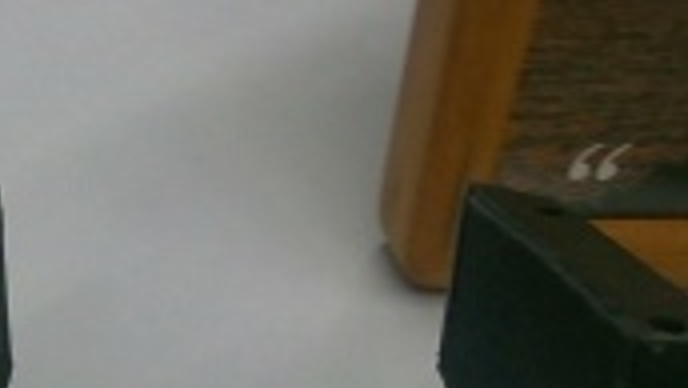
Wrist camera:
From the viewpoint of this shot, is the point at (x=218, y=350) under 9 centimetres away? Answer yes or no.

No.

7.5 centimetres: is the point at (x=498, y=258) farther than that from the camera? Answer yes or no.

Yes.

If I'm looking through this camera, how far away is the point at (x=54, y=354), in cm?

15.0 centimetres.

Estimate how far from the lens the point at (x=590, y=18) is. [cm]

15.6 centimetres.

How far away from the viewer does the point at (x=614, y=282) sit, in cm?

8.7 centimetres.

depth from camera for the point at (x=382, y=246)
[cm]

19.1 centimetres.

